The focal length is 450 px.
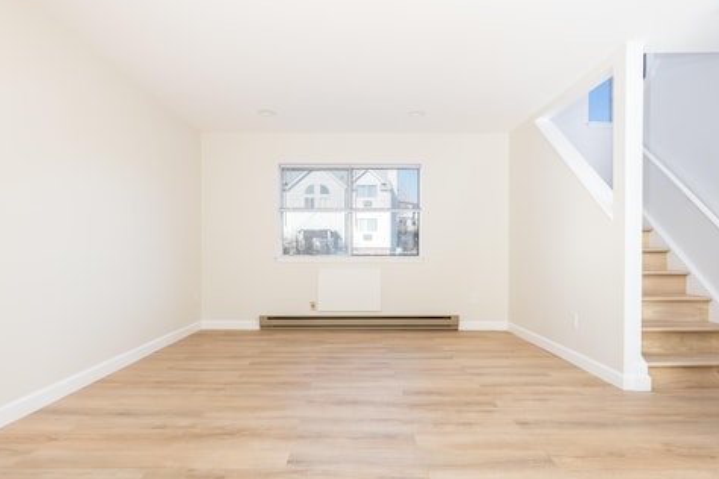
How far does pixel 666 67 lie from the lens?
4338mm

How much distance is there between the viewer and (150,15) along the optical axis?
8.54 ft

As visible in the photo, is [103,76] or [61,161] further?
[103,76]

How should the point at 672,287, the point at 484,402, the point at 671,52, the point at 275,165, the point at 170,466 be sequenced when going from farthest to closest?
the point at 275,165 → the point at 672,287 → the point at 671,52 → the point at 484,402 → the point at 170,466

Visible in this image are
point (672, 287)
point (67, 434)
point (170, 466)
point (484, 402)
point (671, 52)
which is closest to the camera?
point (170, 466)

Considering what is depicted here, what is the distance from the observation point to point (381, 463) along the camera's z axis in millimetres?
1790

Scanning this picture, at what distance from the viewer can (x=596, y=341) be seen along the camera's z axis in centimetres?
319

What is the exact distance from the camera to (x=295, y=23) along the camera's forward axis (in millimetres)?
2694

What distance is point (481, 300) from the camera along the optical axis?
517 cm

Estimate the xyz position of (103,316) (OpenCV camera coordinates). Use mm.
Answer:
(-1784, 539, 3135)

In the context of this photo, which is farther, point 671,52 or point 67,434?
point 671,52

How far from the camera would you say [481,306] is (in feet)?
16.9

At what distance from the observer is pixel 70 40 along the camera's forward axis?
281cm

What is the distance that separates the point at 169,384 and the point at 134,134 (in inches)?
78.3

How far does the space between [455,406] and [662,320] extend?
2048 mm

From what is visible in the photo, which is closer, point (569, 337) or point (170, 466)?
point (170, 466)

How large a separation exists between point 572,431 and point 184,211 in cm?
401

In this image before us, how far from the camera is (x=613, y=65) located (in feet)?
10.1

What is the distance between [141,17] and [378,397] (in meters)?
2.57

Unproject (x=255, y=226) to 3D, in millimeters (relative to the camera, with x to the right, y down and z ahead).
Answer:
(-1199, -140, 5229)

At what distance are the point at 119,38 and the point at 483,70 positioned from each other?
245 cm

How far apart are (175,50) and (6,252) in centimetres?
162

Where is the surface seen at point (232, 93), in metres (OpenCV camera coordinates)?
(-1.06, -1.22, 3.85)
